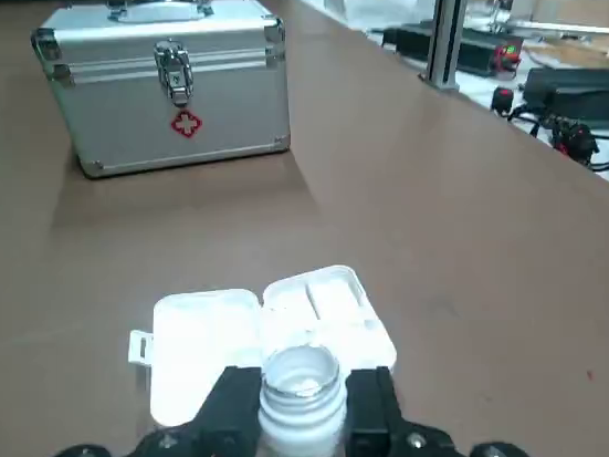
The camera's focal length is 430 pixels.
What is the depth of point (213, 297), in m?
0.326
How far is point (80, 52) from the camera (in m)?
0.418
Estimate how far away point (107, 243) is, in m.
0.407
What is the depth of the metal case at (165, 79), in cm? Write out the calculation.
Physical span: about 24.2 cm
Opposite edges: (55, 95), (285, 62)
Apparent span = sqrt((285 - 55)^2 + (95 - 62)^2) = 232 px
Depth = focal length * physical span / apparent span = 430 * 24.2 / 232 = 44.9 cm
